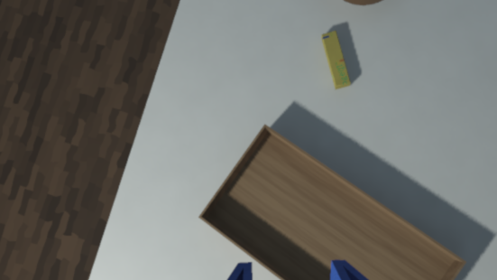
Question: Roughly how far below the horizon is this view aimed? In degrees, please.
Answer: 75°

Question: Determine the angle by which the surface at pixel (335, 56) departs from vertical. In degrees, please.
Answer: 90°

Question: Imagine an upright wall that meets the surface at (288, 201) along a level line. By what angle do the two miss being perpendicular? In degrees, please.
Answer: 0°

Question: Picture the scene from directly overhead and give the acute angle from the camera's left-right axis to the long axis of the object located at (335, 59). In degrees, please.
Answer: 77°

